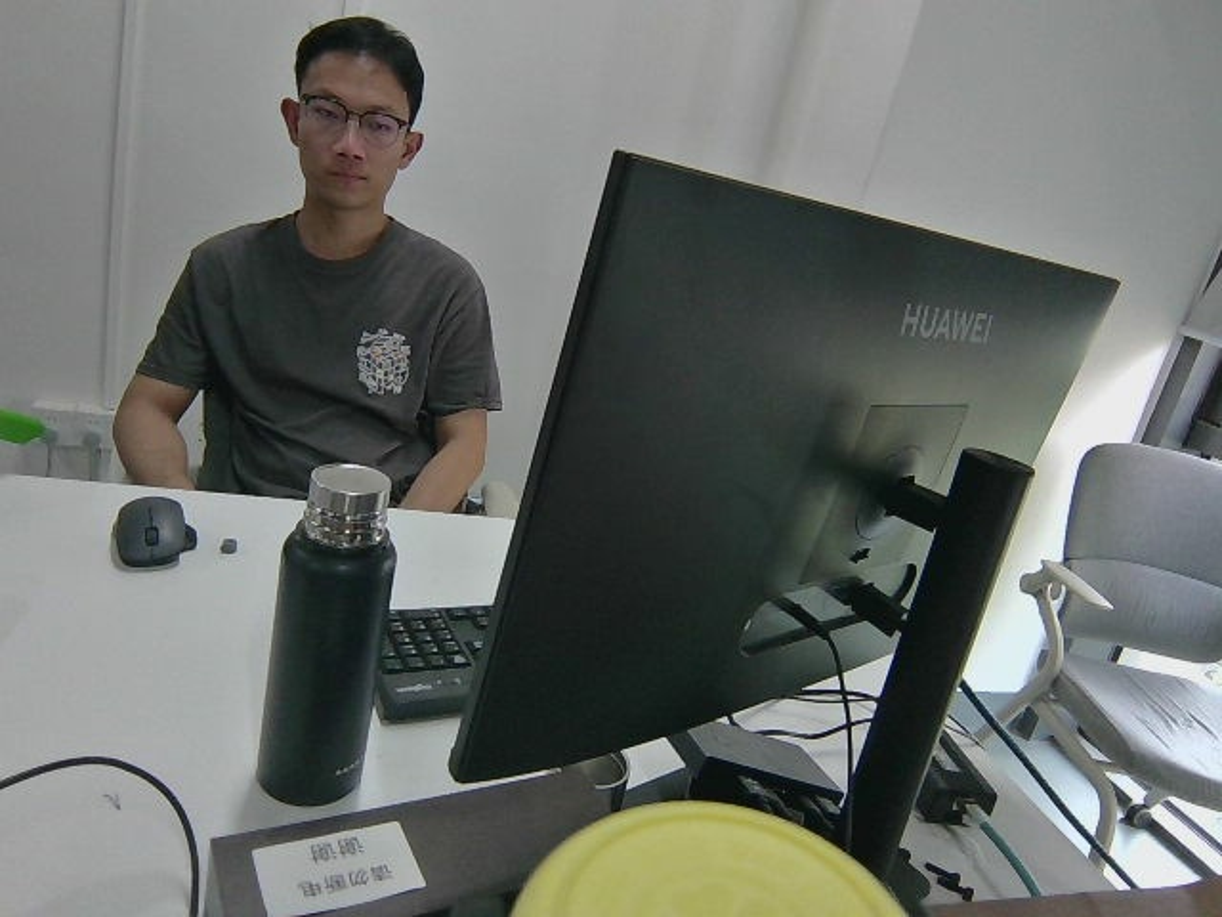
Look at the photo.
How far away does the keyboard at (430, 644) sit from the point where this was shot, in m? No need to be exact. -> 0.77 metres
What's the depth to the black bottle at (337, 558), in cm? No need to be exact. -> 54 centimetres
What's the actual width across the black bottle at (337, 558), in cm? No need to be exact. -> 7 centimetres
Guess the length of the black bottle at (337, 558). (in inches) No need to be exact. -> 9 inches
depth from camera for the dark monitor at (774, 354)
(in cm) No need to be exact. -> 43 centimetres
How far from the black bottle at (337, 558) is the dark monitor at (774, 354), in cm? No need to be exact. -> 29 centimetres
